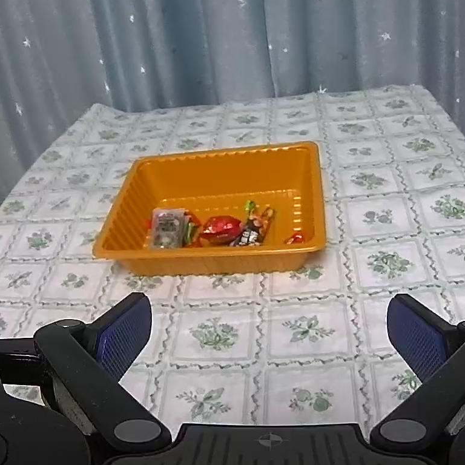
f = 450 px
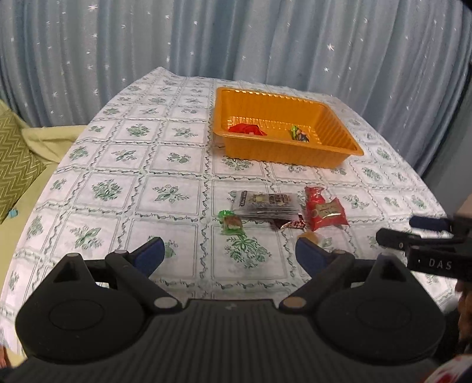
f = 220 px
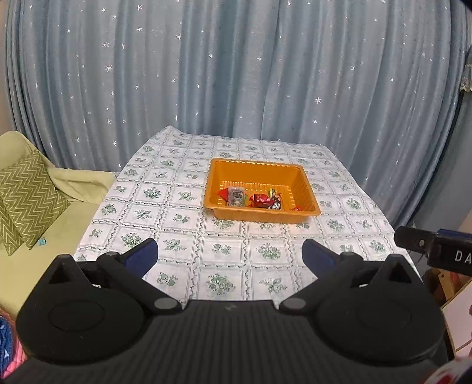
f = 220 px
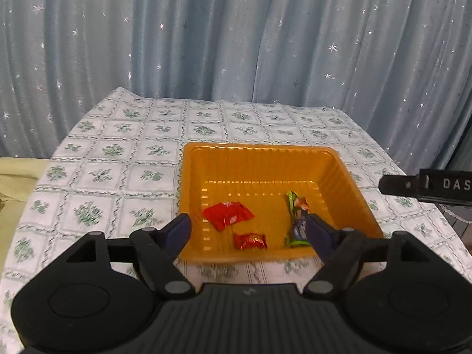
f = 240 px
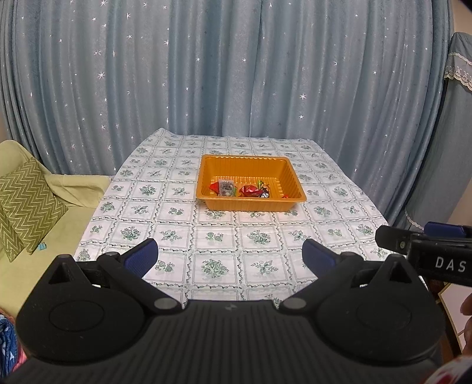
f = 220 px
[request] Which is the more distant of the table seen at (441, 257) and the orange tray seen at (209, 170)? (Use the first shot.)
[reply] orange tray
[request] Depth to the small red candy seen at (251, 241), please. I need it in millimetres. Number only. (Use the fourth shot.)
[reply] 321
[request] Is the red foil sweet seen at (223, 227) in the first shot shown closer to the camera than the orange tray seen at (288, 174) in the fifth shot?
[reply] Yep.
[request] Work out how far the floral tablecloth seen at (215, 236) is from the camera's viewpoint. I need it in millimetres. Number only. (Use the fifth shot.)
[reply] 494
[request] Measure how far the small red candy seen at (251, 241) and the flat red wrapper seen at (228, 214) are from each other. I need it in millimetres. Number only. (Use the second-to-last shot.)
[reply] 52
